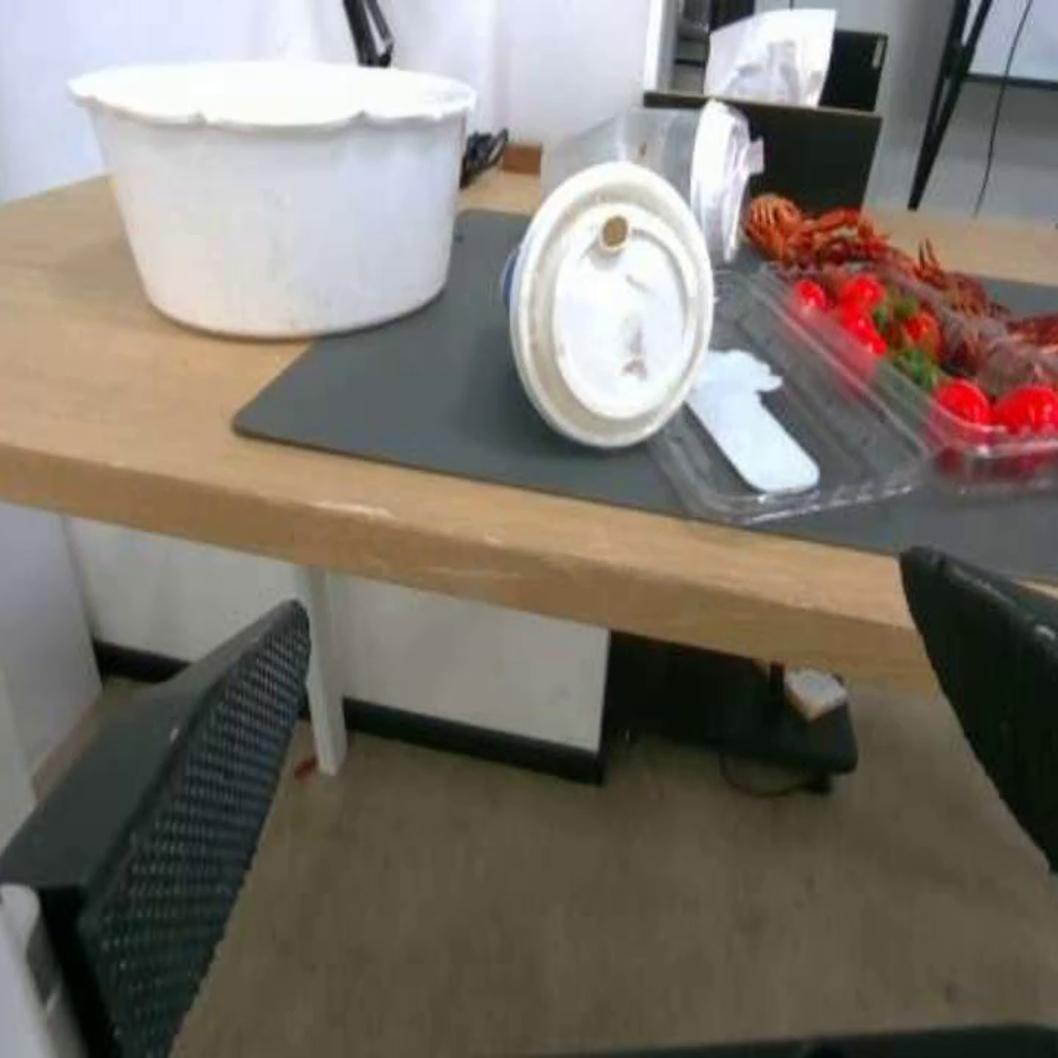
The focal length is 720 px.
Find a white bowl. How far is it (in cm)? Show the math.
Position in the image: (284, 188)
Edges: (118, 199), (456, 199)
Apparent span = 456 - 118 = 338 px
Physical span ≈ 18.3 cm
Distance = focal length · physical span / apparent span = 720 · 18.3 / 338 = 39.0 cm
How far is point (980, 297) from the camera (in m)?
0.42
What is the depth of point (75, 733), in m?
1.18
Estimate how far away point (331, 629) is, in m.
1.15
